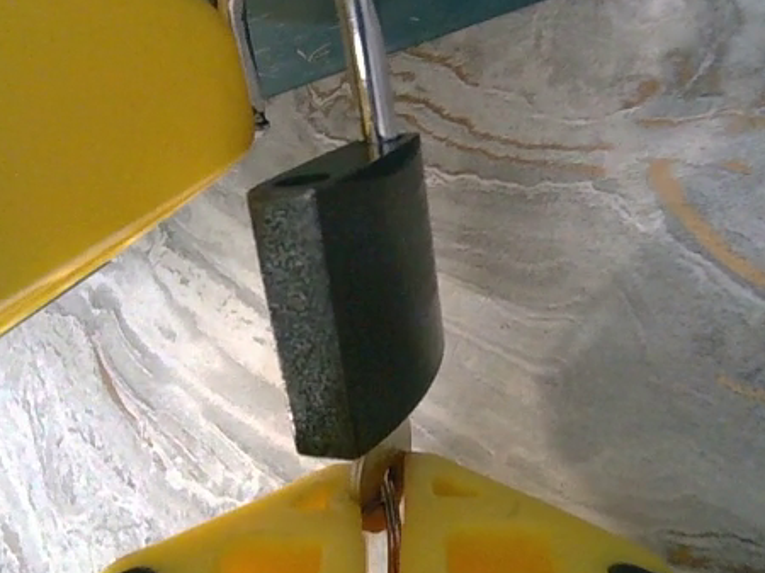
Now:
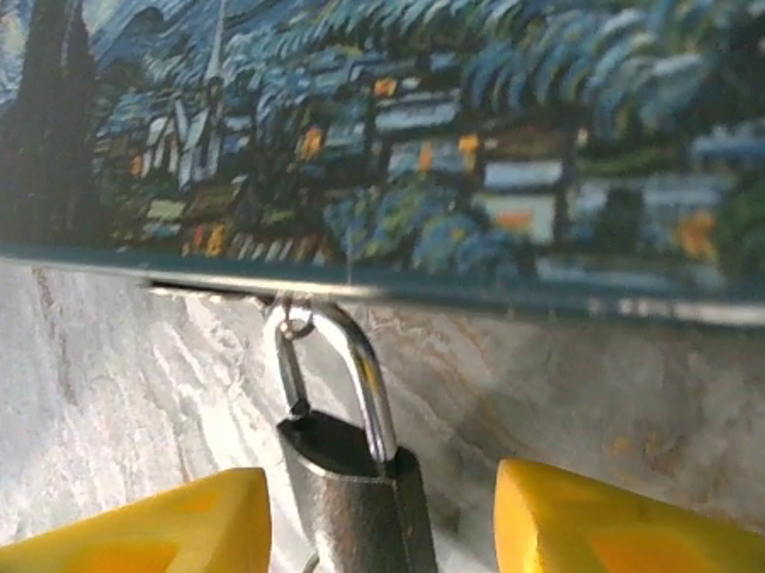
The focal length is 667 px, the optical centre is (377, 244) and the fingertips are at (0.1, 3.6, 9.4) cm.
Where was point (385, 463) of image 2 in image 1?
[379, 144]
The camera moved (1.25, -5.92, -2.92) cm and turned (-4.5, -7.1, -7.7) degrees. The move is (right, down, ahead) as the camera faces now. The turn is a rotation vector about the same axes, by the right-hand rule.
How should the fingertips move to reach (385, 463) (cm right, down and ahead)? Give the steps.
In image 1: (379, 144)
Lens distortion: small
With the camera's turn undone = (379, 144) rotated by (4.5, 7.1, 7.7) degrees = (480, 95)
Disparity in y = 95 - 463 = -368 px
Pixels from centre = 95 - 244 = -149 px
Depth = (focal length × move down - pixels from centre × move ahead) / disparity = (667 × (-5.92) - (-149) × (-2.92)) / (-368) = (-3948.64 - 435.08) / (-368) = -4383.72 / (-368) = 11.9 cm
Right of the camera = (x - centre x) × depth / focal length = (385 - 377) × 11.9 / 667 = 0.1 cm
Down from the camera = (y - centre y) × depth / focal length = (463 - 244) × 11.9 / 667 = 3.9 cm
Offset = (right, down, depth) - fingertips = (0.1, 3.9, 11.9) - (0.1, 3.6, 9.4) = (0.0, 0.3, 2.5) cm
Between the fingers? no
